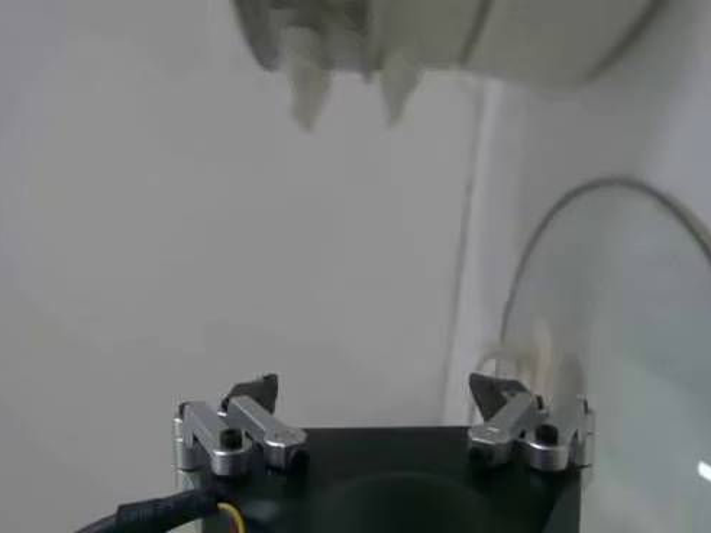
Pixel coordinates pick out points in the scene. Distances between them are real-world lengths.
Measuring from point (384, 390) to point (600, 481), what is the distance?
426 millimetres

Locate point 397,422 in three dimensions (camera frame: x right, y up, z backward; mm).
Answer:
(59, -220, -672)

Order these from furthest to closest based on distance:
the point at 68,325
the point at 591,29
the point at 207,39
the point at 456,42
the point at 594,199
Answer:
the point at 68,325 > the point at 207,39 > the point at 594,199 > the point at 456,42 > the point at 591,29

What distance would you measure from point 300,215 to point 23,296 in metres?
0.401

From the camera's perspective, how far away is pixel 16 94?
0.609 metres

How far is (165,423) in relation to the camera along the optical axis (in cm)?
68.4

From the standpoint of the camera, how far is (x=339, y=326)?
0.659 meters

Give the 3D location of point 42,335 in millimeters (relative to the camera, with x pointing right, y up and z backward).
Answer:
(-440, -97, -656)

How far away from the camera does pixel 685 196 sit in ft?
0.706

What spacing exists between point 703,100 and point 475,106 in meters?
0.425

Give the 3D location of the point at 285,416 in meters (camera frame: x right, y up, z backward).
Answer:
(-0.100, -0.215, -0.680)

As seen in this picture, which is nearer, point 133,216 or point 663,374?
point 663,374

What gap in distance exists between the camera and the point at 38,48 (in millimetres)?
602

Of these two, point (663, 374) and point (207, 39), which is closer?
point (663, 374)

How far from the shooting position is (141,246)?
2.110ft

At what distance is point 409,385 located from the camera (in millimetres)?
665

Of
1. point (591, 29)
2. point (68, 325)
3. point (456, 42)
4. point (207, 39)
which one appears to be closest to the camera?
point (591, 29)

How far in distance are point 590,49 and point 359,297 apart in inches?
17.48

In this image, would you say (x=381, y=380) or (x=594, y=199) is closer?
(x=594, y=199)

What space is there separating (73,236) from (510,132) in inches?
22.43

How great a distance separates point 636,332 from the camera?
240 mm

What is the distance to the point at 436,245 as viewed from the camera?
0.639 m

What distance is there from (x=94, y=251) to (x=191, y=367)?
0.679 feet
